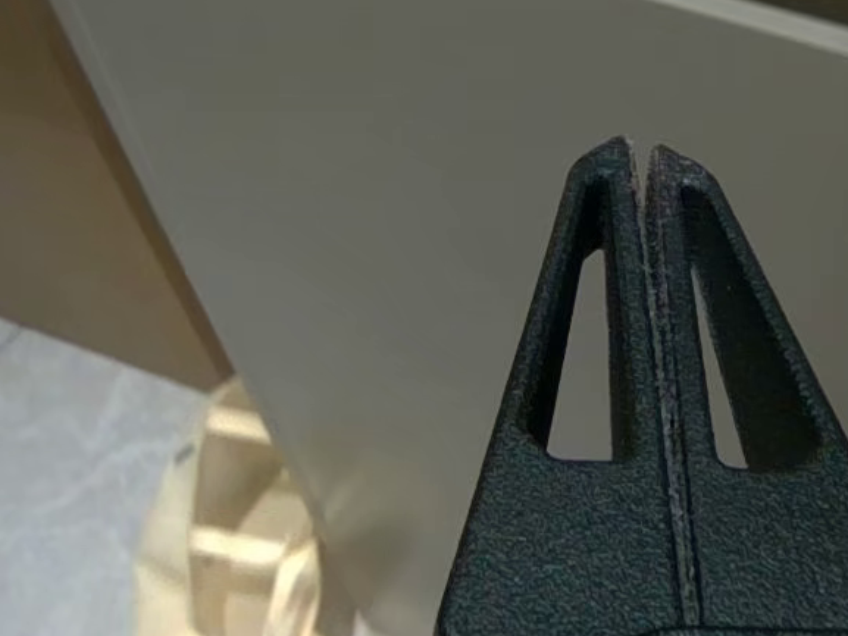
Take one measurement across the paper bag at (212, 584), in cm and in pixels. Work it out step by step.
Physical size ~ 19.4 cm
Opposite edges: (134, 622), (317, 535)
Size in pixels = sqrt((317 - 134)**2 + (622 - 535)**2) = 203 px
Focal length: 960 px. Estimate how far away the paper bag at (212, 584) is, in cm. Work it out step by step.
Distance = focal length * physical size / size in pixels = 960 * 19.4 / 203 = 91.7 cm
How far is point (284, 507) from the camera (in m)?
0.975
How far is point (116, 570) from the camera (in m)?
1.013
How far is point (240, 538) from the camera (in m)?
0.907
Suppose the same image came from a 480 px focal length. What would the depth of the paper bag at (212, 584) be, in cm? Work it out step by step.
Distance = focal length * physical size / size in pixels = 480 * 19.4 / 203 = 45.9 cm
